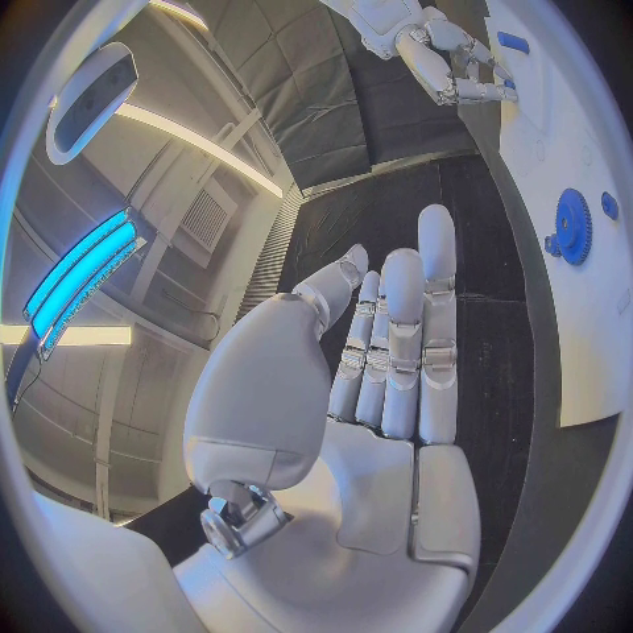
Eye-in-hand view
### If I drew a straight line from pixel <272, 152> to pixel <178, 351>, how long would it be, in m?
They're about 2.429m apart.

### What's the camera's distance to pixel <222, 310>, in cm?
150.6cm or so.

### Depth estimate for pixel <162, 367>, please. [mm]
I'd say 1296mm.

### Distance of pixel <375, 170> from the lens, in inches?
Depth: 42.9in.

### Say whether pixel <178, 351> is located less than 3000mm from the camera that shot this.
Yes

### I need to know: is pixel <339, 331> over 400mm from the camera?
Yes

